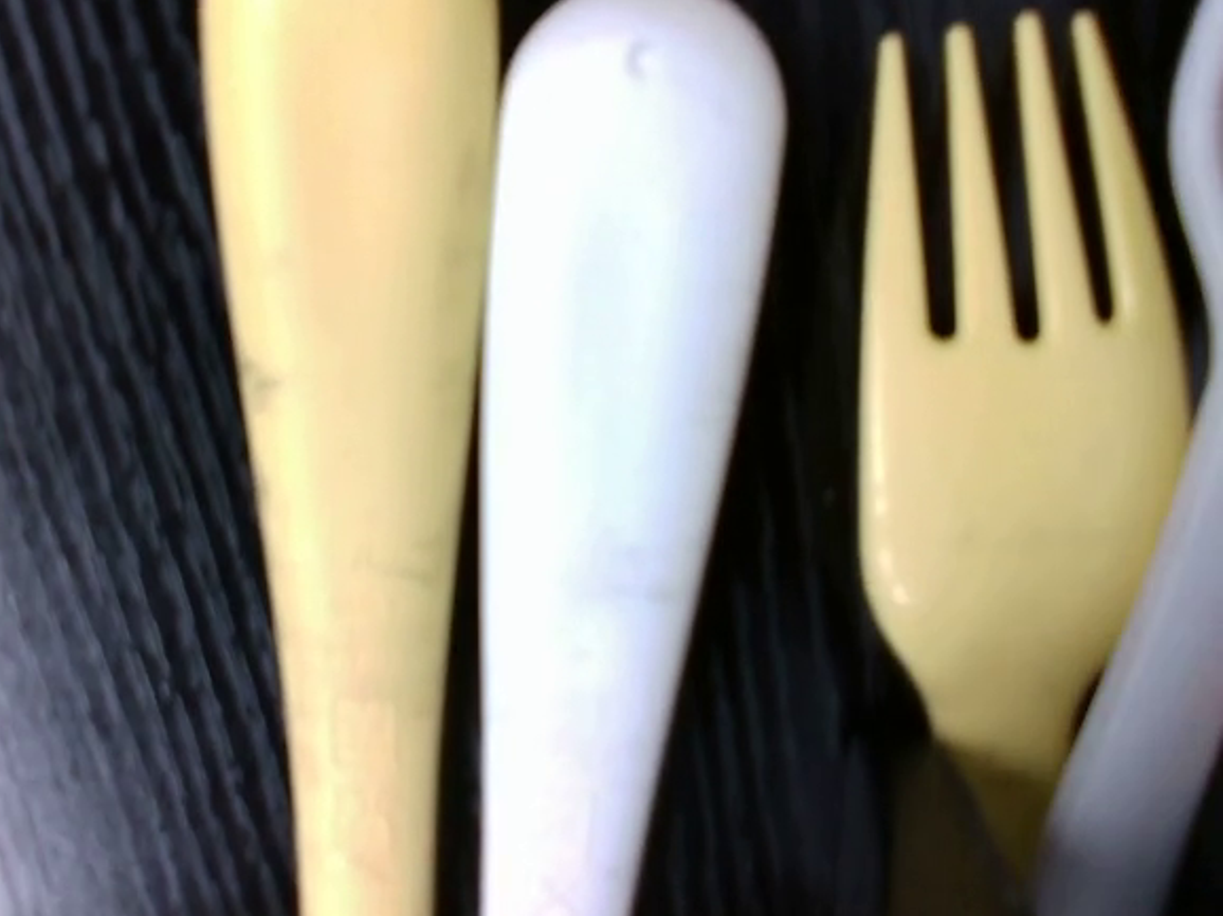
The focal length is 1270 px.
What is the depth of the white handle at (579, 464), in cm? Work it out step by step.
Physical span ≈ 2.0 cm
Edges: (480, 458), (725, 475)
Span in the image = √((725 - 480)² + (475 - 458)²) = 246 px
Distance from the camera = focal length × physical span / span in the image = 1270 × 2.0 / 246 = 10.3 cm
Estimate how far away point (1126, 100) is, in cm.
10.0
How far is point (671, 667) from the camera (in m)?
0.109
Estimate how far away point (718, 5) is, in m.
0.094
